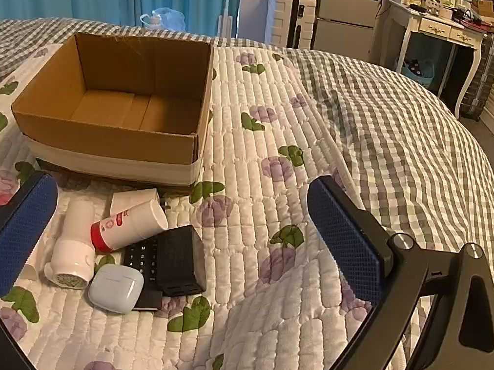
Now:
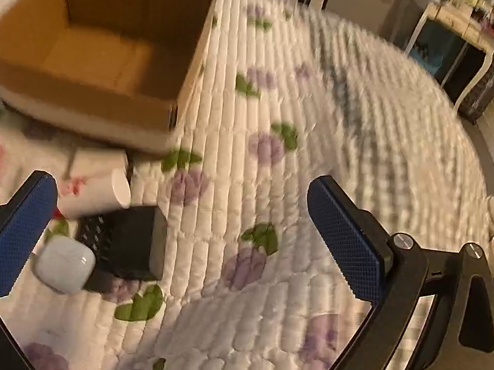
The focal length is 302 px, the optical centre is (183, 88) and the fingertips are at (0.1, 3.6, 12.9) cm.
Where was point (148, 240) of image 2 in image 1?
[189, 254]
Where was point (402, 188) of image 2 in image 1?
[403, 171]
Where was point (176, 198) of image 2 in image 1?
[207, 222]
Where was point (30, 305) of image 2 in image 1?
[87, 329]
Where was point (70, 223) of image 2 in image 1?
[115, 255]
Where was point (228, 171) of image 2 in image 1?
[248, 192]
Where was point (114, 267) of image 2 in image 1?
[162, 286]
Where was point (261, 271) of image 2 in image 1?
[293, 261]
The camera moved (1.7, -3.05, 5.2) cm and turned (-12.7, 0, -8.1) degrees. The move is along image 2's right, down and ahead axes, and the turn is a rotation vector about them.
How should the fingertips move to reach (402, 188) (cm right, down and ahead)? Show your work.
In image 1: (403, 171)
Lens distortion: too large to triangulate
Depth ≈ 21.8 cm
Right of the camera ≈ 20.6 cm
Down from the camera ≈ 9.5 cm
Offset = (right, down, depth) - fingertips = (20.6, 9.5, 21.8) - (0.1, 3.6, 12.9) = (20.5, 5.9, 8.9) cm
Between the fingers? no
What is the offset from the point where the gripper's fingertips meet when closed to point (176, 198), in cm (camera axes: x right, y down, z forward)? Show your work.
In image 1: (207, 222)
Lens distortion: too large to triangulate
Depth ≈ 29.0 cm
Right of the camera ≈ -0.8 cm
Down from the camera ≈ 11.1 cm
Offset = (right, down, depth) - fingertips = (-0.8, 11.1, 29.0) - (0.1, 3.6, 12.9) = (-0.9, 7.5, 16.1) cm
Between the fingers? no
